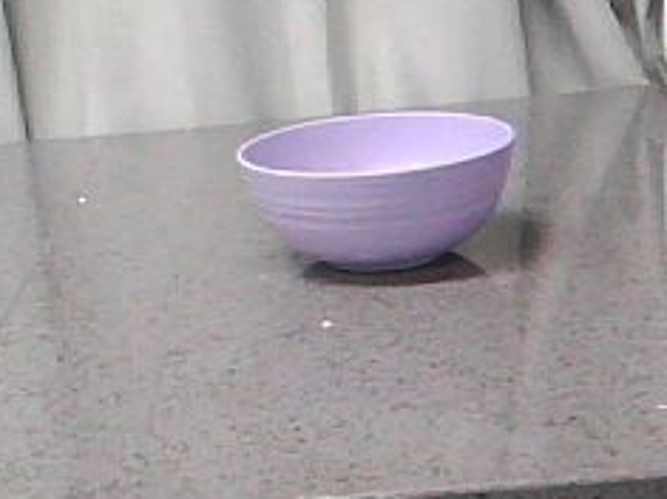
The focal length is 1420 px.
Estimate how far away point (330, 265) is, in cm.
69.8
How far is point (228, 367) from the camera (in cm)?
58.2
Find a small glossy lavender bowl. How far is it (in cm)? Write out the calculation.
Pixel: (370, 194)
Edge pixels: (257, 201), (503, 182)
Size in pixels = √((503 - 257)² + (201 - 182)²) = 247 px
Real size ≈ 11.4 cm
Distance = focal length × real size / size in pixels = 1420 × 11.4 / 247 = 65.5 cm
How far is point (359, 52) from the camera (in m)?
1.081
